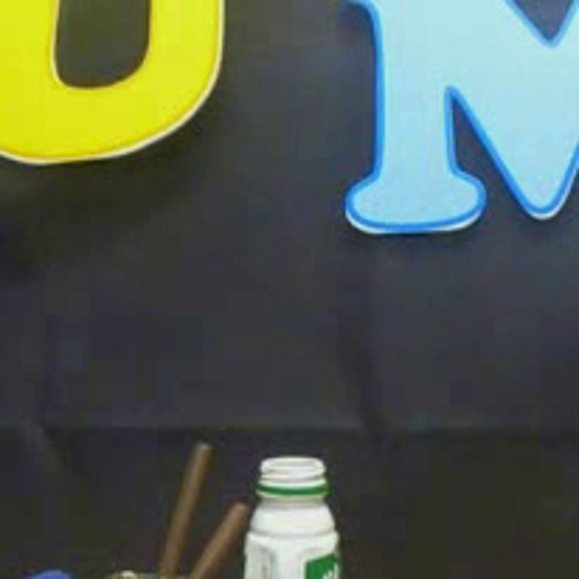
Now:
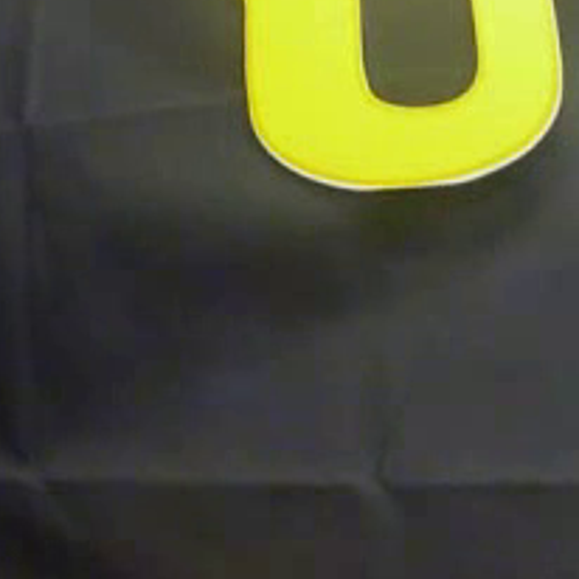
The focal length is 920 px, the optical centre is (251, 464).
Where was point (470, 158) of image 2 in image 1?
[132, 132]
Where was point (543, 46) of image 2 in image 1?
[209, 26]
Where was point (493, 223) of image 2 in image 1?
[159, 192]
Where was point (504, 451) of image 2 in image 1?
[145, 400]
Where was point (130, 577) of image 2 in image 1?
out of view
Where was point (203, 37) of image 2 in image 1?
out of view
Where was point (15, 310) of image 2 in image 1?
out of view
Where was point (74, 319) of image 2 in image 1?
out of view
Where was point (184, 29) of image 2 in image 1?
out of view
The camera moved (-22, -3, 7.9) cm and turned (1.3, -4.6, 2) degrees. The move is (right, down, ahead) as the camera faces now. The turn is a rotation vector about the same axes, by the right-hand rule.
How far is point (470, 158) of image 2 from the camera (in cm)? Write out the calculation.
In image 1: (132, 132)
Lens distortion: too large to triangulate
Depth ≈ 65.9 cm
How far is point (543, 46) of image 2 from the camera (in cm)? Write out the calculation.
In image 1: (209, 26)
Lens distortion: too large to triangulate
Depth ≈ 62.8 cm
